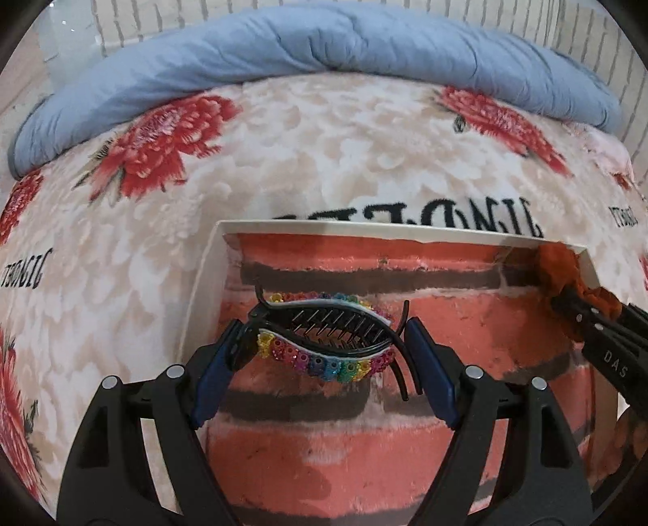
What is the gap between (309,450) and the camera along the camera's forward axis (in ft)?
0.344

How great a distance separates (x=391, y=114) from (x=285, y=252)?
247 mm

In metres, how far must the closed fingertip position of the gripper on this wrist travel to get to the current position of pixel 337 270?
0.043

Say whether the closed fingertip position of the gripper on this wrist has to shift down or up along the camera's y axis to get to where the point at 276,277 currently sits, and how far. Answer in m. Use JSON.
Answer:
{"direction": "up", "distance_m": 0.022}

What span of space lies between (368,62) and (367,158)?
276 mm

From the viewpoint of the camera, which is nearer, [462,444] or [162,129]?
[462,444]

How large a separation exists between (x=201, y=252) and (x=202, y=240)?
1.1cm

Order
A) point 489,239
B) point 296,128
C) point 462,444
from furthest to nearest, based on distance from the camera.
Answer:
point 296,128, point 489,239, point 462,444

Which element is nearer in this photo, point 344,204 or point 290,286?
point 290,286

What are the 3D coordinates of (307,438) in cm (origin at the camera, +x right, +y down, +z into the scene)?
(-0.9, 9.7, 10.9)

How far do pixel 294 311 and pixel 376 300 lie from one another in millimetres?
61

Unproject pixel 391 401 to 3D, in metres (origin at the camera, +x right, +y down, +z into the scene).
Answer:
(0.038, 0.081, 0.120)

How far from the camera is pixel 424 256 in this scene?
0.162 metres

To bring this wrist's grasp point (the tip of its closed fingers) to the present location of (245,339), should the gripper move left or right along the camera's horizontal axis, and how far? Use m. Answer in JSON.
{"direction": "left", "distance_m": 0.031}

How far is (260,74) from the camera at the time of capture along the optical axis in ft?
1.128

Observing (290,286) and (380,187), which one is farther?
(380,187)

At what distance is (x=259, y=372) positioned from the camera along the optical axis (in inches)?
5.04

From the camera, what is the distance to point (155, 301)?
14.7cm

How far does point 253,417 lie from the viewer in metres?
0.114

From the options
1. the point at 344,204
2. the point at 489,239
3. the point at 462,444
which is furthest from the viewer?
the point at 344,204

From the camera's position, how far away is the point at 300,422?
0.113 metres

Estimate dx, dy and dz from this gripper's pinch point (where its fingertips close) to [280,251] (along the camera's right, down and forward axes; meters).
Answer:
(-0.028, -0.039, 0.029)

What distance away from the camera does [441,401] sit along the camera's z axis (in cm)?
6.4

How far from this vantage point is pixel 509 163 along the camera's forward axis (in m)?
0.237

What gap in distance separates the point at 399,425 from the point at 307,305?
88 millimetres

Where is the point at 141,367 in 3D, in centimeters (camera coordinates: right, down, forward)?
(-12.1, 7.3, 12.1)

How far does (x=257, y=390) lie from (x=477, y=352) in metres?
0.138
